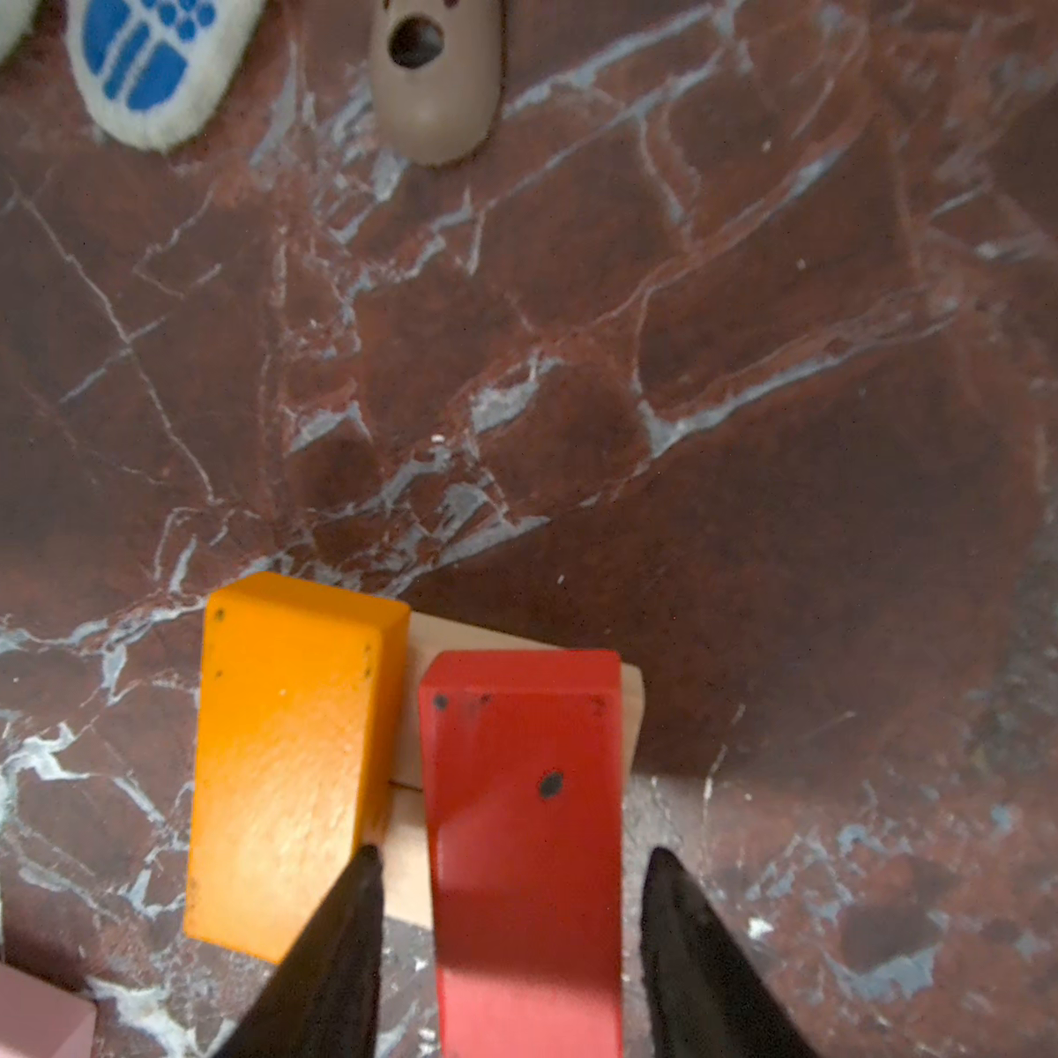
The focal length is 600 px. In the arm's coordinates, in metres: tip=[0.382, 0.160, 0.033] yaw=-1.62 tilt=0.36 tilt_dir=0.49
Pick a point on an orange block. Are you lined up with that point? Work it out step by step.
Orange block: pixel (286, 761)
Where the gripper would land: (500, 874)
Gap right in the picture ≈ -0.032 m
Gap up in the picture ≈ 0.018 m
Picture right, in the arm's axes = (cos(yaw), sin(yaw)) = (cos(-1.62), sin(-1.62)) = (-0.049, -0.999)
Picture up, in the arm's axes = (-sin(yaw), cos(yaw)) = (0.999, -0.049)
Move = gap right · picture right + gap up · picture up = -0.032 · (-0.049, -0.999) + 0.018 · (0.999, -0.049) = (0.020, 0.031) m
Goal = tip + move = (0.382, 0.160) + (0.020, 0.031) = (0.402, 0.191) m
Distance to move = √(0.020² + 0.031²) = 0.037 m
Lined up (within 0.02 m)? 0.037 ≥ 0.02, so no
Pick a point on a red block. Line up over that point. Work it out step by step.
Red block: pixel (525, 825)
Where the gripper would land: (500, 874)
Gap right in the picture ≈ 0.004 m
Gap up in the picture ≈ 0.012 m
Picture right, in the arm's axes = (cos(yaw), sin(yaw)) = (cos(-1.62), sin(-1.62)) = (-0.049, -0.999)
Picture up, in the arm's axes = (-sin(yaw), cos(yaw)) = (0.999, -0.049)
Move = gap right · picture right + gap up · picture up = 0.004 · (-0.049, -0.999) + 0.012 · (0.999, -0.049) = (0.012, -0.005) m
Goal = tip + move = (0.382, 0.160) + (0.012, -0.005) = (0.394, 0.155) m
Distance to move = √(0.012² + (-0.005)²) = 0.013 m
Already lined up (within 0.02 m)? 0.013 < 0.02, so yes
